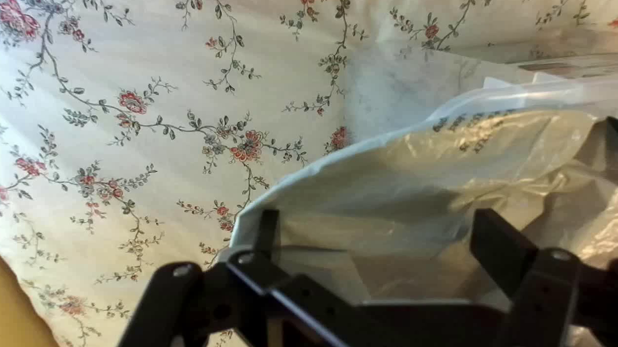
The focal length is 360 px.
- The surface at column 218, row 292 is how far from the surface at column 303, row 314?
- 3.8 cm
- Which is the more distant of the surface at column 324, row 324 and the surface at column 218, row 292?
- The surface at column 218, row 292
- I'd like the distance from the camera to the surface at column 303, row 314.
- 8.3 cm
